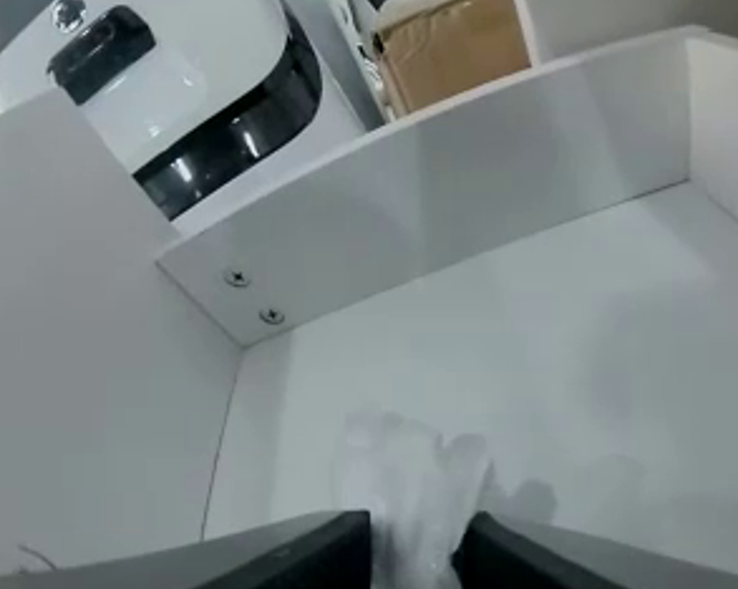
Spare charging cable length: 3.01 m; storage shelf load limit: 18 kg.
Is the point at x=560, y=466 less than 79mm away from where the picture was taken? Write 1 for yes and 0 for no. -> 0
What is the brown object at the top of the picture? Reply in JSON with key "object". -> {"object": "cardboard box"}
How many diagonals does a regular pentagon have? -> A regular pentagon has five diagonals.
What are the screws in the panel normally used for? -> Fastening parts together
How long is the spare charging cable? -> 3.01 m
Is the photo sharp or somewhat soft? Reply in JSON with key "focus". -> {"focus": "somewhat soft"}
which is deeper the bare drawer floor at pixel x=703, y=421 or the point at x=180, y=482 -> the point at x=180, y=482
